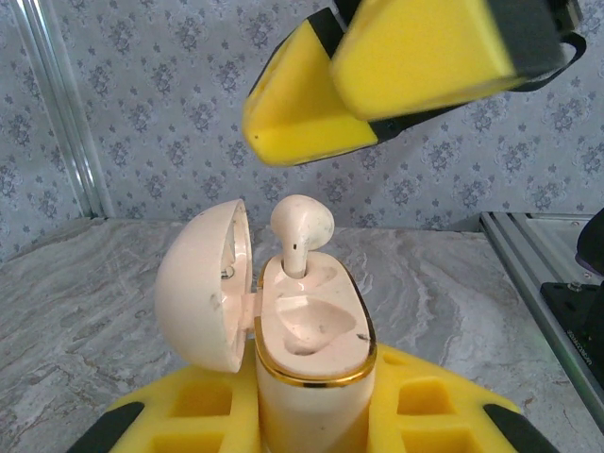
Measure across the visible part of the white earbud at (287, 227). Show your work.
Actual size ≈ 1.4 cm
Edge pixels: (272, 216), (316, 248)
Size in the image = √((316 - 272)² + (248 - 216)²) = 54 px
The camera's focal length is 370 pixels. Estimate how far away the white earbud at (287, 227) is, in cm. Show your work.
Depth = focal length · actual size / size in the image = 370 · 1.4 / 54 = 9.6 cm
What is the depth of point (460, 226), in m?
0.639
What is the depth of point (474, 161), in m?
0.585
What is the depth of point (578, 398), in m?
0.312
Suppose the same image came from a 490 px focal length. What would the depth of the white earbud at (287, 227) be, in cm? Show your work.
Depth = focal length · actual size / size in the image = 490 · 1.4 / 54 = 12.7 cm
